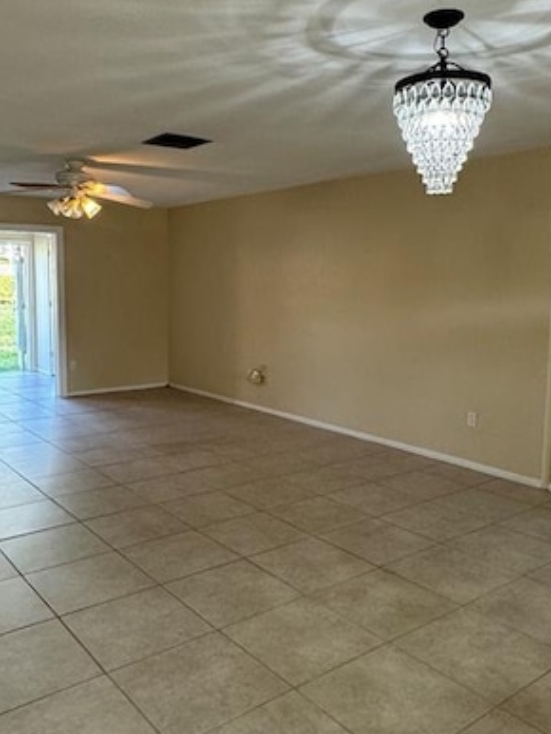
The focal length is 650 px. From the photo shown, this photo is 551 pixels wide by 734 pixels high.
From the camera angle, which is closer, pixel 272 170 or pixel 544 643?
pixel 544 643

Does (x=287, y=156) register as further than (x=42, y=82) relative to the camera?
Yes

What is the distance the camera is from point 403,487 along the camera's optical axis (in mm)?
4779

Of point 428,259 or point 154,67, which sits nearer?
point 154,67

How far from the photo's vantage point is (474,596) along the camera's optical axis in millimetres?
3193

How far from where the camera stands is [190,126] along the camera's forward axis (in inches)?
154

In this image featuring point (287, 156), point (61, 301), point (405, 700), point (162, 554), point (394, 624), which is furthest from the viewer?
point (61, 301)

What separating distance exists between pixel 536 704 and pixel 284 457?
3.27 m

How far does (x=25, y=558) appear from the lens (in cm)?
349

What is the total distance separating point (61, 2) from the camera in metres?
2.14

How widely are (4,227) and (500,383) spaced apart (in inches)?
215

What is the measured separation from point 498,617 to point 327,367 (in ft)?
11.8

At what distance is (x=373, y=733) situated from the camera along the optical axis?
2248mm

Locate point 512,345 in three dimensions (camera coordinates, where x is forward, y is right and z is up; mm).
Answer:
(4858, 1739, 175)

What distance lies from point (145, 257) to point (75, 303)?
1089 millimetres

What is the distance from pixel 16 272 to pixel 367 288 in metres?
6.09

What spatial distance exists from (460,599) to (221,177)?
4135 millimetres

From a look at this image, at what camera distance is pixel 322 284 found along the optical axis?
6.34m

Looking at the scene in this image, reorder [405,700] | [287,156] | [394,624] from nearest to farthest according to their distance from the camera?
[405,700] < [394,624] < [287,156]

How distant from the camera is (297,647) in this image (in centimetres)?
273

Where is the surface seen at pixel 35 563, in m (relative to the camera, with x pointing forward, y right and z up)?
(3.43, -1.27, -1.03)

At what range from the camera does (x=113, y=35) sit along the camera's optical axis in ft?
7.97

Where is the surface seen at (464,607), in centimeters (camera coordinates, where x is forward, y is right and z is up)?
(309, 87, -110)
